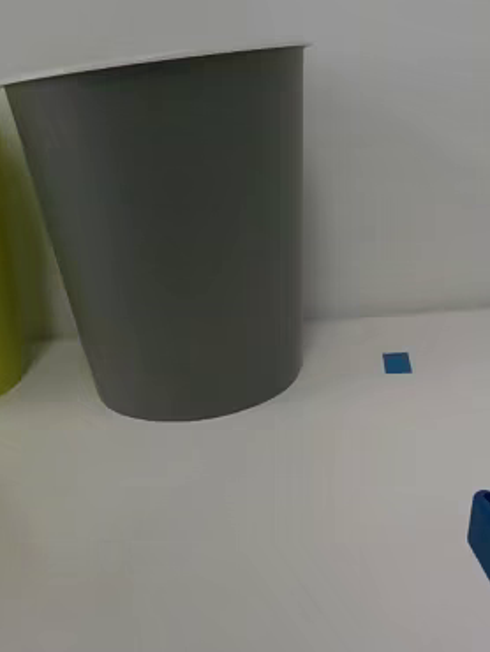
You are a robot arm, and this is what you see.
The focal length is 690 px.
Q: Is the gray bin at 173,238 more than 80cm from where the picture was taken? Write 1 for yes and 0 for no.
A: 0
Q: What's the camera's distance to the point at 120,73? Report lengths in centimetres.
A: approximately 36.5cm
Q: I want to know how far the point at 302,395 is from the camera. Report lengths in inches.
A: approximately 19.0in
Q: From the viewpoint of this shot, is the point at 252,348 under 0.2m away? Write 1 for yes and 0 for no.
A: 0
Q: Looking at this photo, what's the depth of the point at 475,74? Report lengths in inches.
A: approximately 21.1in
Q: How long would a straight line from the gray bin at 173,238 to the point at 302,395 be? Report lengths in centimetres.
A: approximately 14.8cm
